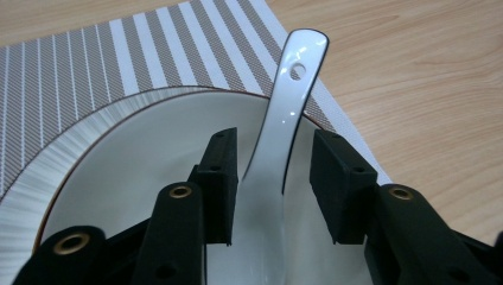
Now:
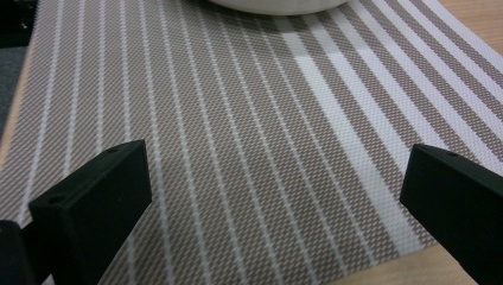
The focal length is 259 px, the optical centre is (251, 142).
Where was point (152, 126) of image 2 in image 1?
out of view
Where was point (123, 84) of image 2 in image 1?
out of view
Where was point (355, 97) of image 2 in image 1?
out of view
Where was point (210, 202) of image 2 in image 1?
out of view
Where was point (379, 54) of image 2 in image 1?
out of view
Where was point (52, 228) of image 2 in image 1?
on the gripper
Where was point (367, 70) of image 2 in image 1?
out of view
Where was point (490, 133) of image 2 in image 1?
out of view
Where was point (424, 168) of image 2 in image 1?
on the gripper
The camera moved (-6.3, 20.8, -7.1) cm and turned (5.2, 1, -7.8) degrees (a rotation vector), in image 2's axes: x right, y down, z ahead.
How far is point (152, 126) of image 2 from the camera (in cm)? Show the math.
In image 1: out of view, so can't triangulate
Estimated depth ≈ 12.9 cm
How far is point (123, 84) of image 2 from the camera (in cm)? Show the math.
In image 1: out of view, so can't triangulate
Estimated depth ≈ 14.2 cm
